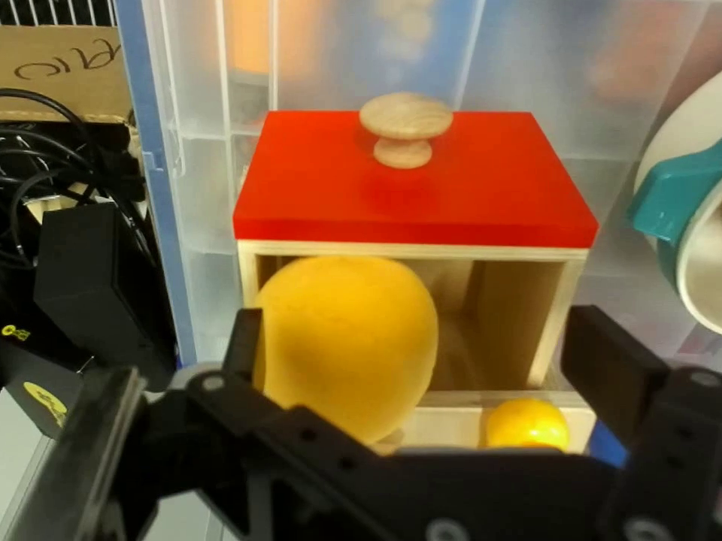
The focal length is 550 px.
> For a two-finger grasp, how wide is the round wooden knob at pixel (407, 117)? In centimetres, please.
2.6 centimetres wide.
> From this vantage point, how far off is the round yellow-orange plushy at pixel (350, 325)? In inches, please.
Maybe 6.8 inches.
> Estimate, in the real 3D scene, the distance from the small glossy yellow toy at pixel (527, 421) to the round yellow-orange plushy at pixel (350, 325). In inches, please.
The distance is about 2.9 inches.
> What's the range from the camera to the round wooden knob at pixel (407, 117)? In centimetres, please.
18.9 centimetres.
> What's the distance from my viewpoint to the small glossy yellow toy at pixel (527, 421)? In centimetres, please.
Around 19.0 centimetres.
